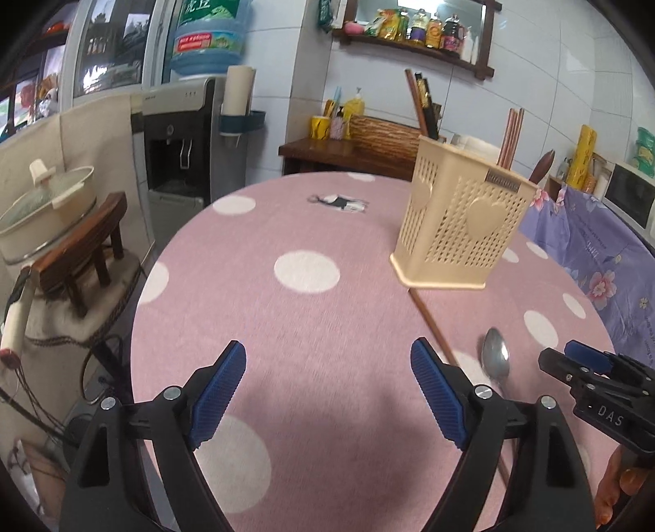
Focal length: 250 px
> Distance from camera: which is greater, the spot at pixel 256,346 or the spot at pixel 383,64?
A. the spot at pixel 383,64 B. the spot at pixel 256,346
A
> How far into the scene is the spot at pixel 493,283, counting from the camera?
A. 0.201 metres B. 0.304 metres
B
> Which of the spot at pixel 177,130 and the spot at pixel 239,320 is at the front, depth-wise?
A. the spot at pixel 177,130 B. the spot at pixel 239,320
B
